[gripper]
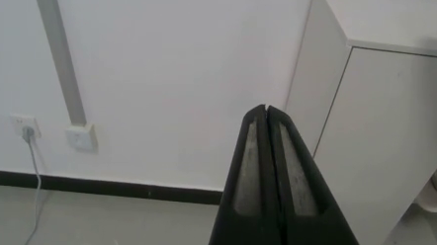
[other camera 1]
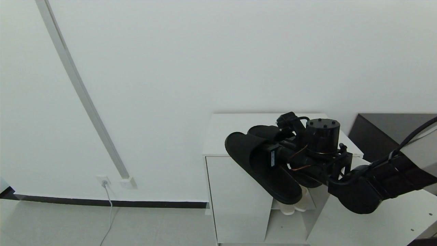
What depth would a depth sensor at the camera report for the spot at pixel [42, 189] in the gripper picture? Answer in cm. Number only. 104.3
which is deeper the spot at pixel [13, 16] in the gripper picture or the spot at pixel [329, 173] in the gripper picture spot at pixel [13, 16] in the gripper picture
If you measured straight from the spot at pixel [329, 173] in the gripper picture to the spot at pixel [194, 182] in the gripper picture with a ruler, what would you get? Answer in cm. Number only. 52.1
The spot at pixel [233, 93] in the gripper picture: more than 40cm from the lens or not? Yes
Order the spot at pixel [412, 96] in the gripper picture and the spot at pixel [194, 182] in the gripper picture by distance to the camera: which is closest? spot at pixel [412, 96] in the gripper picture
